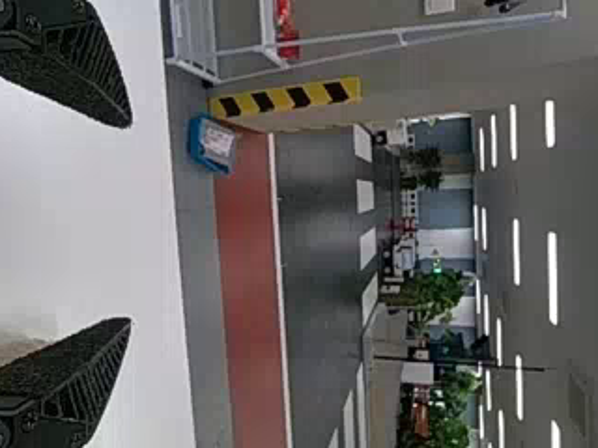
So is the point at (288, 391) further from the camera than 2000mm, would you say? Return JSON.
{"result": true}

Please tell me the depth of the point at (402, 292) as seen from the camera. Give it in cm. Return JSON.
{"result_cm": 867.5}

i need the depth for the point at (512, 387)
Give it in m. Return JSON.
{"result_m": 8.231}

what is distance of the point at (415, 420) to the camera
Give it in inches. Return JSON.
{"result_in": 410.4}

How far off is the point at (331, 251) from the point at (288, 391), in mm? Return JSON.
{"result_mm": 1954}

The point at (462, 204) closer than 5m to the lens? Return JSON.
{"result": false}

